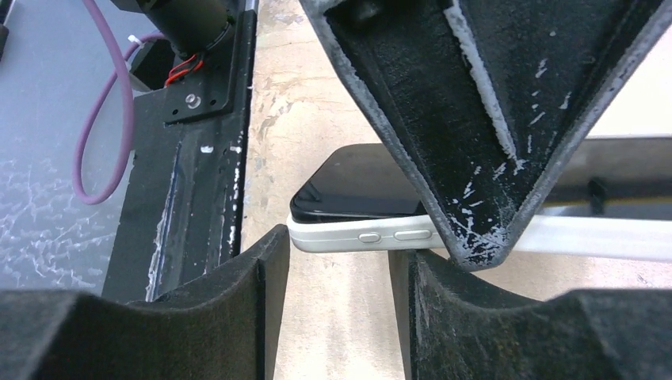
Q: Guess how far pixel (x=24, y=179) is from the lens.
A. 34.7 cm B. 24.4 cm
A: A
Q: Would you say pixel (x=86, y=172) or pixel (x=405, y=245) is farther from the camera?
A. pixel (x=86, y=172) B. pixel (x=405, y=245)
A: A
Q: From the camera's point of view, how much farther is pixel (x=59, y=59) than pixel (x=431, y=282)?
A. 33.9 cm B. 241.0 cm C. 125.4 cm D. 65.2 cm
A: A
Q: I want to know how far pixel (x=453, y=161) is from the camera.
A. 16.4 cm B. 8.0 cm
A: B
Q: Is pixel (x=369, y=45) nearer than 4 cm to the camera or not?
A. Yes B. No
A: B
